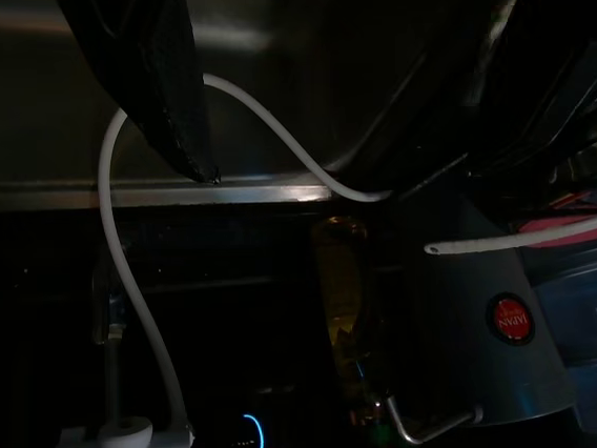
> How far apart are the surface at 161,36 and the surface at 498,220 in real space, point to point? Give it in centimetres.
around 37.8 centimetres
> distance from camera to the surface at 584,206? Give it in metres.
around 0.328 metres
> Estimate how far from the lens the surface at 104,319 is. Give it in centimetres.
around 40.4 centimetres
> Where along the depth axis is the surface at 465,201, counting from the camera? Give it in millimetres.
around 404 millimetres
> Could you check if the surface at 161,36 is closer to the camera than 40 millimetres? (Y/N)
N
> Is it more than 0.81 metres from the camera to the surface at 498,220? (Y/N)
N
